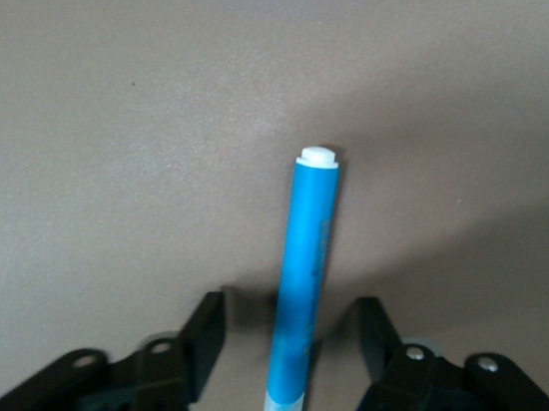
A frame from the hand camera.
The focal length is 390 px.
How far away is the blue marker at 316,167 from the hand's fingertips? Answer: 6.9 centimetres
